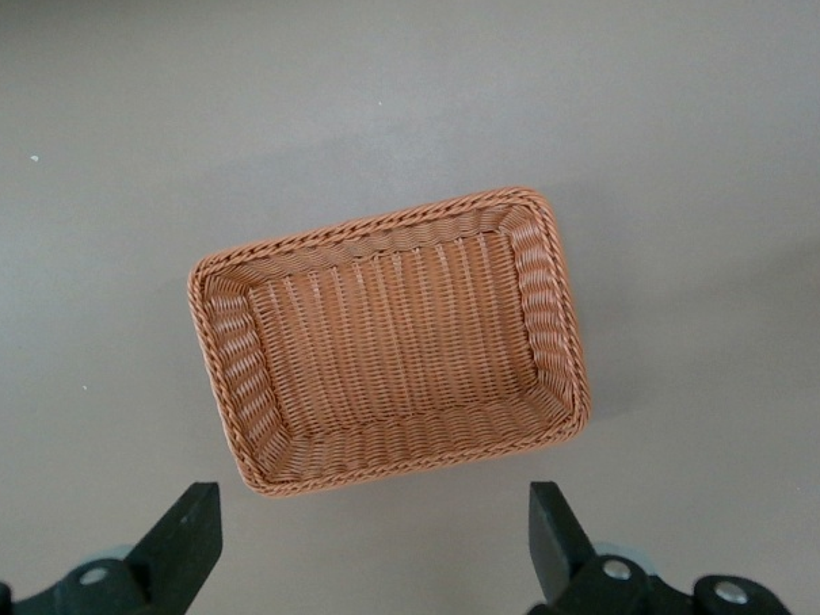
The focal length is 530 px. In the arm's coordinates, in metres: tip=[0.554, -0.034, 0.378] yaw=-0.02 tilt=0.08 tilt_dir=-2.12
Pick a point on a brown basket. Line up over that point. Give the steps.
Brown basket: at (397, 343)
Going straight down, the gripper lands at: (413, 299)
Gap right in the image ≈ -0.017 m
Gap up in the image ≈ -0.045 m
Image right, in the arm's axes = (cos(yaw), sin(yaw)) = (cos(-0.02), sin(-0.02)) = (1.000, -0.020)
Image up, in the arm's axes = (-sin(yaw), cos(yaw)) = (0.020, 1.000)
Move = gap right × image right + gap up × image up = -0.017 × (1.000, -0.020) + (-0.045) × (0.020, 1.000) = (-0.018, -0.045) m
New position = tip + move = (0.554, -0.034) + (-0.018, -0.045) = (0.536, -0.079) m
Length of the move = √((-0.018)² + (-0.045)²) = 0.048 m
Lined up before moving (within 0.02 m)? 0.048 ≥ 0.02, so no
